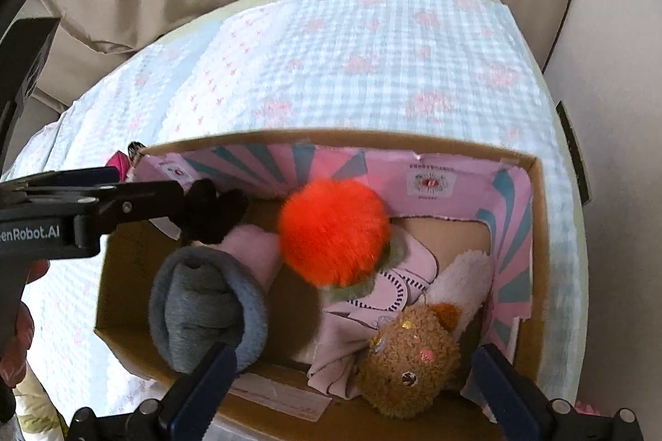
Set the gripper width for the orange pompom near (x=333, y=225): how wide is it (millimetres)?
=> 71 mm
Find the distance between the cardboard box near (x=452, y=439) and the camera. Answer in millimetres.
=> 120 mm
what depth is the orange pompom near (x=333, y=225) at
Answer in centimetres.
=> 16.0 cm
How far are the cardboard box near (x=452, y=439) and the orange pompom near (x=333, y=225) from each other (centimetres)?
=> 13.7 cm
